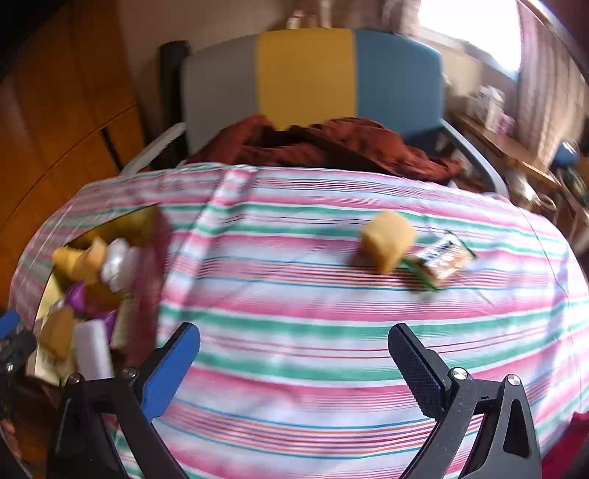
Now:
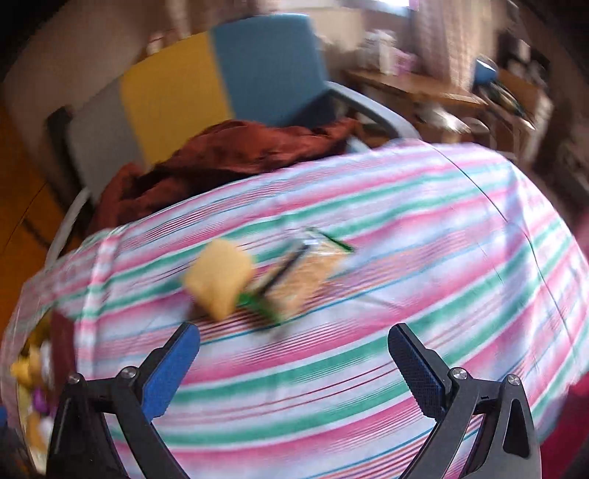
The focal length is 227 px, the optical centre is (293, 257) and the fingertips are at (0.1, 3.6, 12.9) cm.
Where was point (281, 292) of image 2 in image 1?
[436, 267]
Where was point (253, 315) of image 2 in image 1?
[408, 278]
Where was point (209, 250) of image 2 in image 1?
[387, 216]
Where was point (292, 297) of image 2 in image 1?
[442, 272]
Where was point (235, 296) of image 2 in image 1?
[400, 259]
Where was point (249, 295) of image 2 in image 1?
[409, 262]
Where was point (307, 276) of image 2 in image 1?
[451, 263]
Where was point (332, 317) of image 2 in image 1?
[460, 297]
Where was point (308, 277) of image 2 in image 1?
[451, 264]
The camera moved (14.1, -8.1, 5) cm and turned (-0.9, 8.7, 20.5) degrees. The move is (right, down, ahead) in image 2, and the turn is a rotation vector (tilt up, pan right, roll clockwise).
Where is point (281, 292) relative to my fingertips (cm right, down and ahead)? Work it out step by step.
Same point in image 1: (436, 267)
Lens distortion: too large to triangulate
Depth by eye ≈ 21.0 cm
Right of the camera = (x − centre x) × depth ÷ focal length = (281 − 293) × 21.0 ÷ 227 = -1.1 cm
Down from the camera = (y − centre y) × depth ÷ focal length = (292 − 257) × 21.0 ÷ 227 = 3.2 cm
Offset = (right, down, depth) − fingertips = (-1.1, 3.2, 21.0) − (0.1, 3.6, 12.9) = (-1.2, -0.4, 8.1) cm
If I closed now, would that point be between the fingertips? no
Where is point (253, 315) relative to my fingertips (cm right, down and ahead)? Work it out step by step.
Same point in image 1: (408, 278)
Lens distortion: too large to triangulate
Depth by eye ≈ 22.0 cm
Right of the camera ≈ -4.0 cm
Down from the camera ≈ 5.8 cm
Offset = (right, down, depth) − fingertips = (-4.0, 5.8, 22.0) − (0.1, 3.6, 12.9) = (-4.1, 2.2, 9.1) cm
If I closed now, would that point be between the fingertips? no
